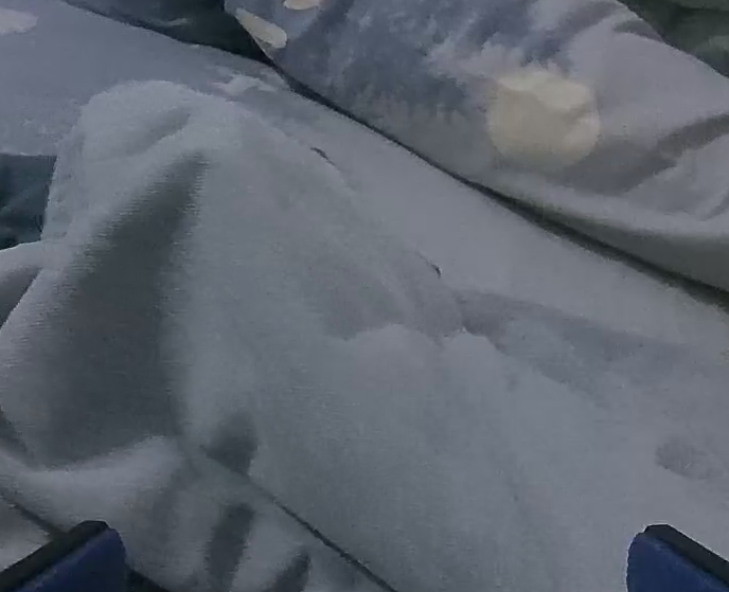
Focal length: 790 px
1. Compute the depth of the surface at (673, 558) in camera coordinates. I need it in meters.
Around 0.117 meters.
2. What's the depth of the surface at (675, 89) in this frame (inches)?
Roughly 21.0 inches.
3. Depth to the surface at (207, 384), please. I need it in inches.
Looks like 8.6 inches.
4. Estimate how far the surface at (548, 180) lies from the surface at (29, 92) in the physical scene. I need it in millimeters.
Close to 362 millimeters.
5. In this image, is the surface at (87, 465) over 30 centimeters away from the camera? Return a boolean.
False
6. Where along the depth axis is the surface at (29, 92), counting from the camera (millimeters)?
Estimated at 487 millimeters.
